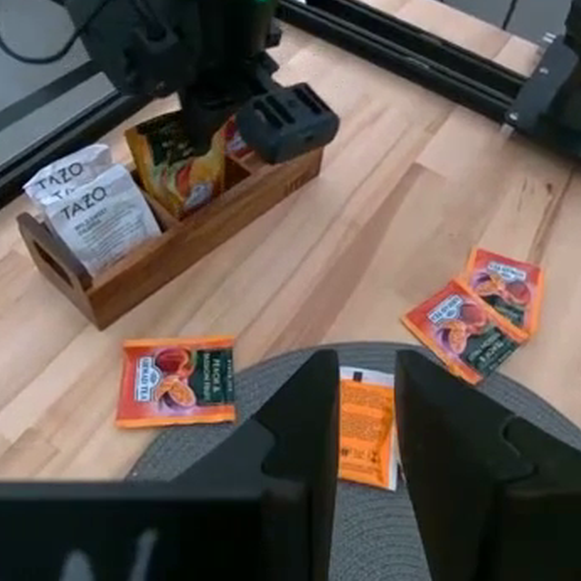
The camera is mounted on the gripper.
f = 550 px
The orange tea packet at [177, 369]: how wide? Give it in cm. 7.3 centimetres
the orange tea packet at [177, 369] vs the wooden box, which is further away the wooden box
